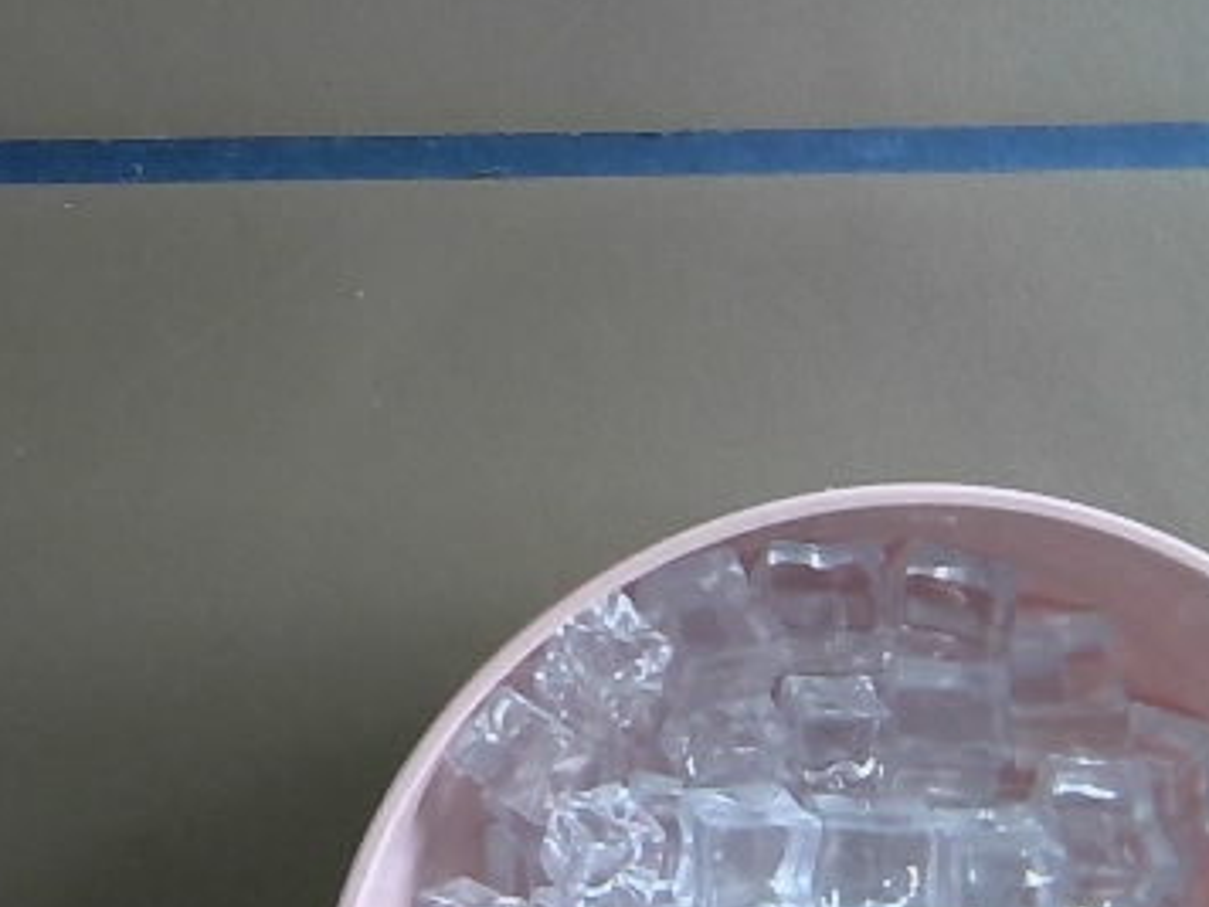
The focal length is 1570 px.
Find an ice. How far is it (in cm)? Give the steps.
Position in the image: (745, 837)
Opposite edges: (684, 850), (813, 850)
Apparent size = 813 − 684 = 129 px
Physical size ≈ 2.5 cm
Depth = focal length × physical size ÷ apparent size = 1570 × 2.5 ÷ 129 = 30.4 cm
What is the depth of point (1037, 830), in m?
0.304
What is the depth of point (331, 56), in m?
0.354
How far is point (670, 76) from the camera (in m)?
0.353
